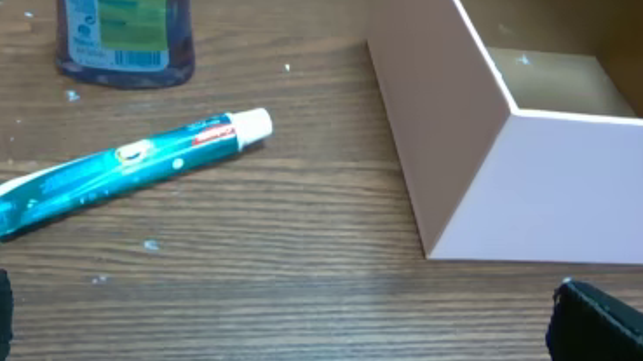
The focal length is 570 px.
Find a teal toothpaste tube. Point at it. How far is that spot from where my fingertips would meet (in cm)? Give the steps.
Where the fingertips would meet: pixel (271, 301), depth: about 9.5 cm
Teal toothpaste tube: pixel (75, 185), depth: about 27.0 cm
Ahead = object depth - fingertip depth = 27.0 - 9.5 = 17.5 cm
Right of the fingertips: about -9.5 cm
Down from the fingertips: about 0.7 cm
Distance = sqrt(ahead^2 + right^2 + down^2) = sqrt(17.5^2 + (-9.5)^2 + 0.7^2) = 19.9 cm
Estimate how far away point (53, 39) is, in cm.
36.7
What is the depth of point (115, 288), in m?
0.25
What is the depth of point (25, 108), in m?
0.32
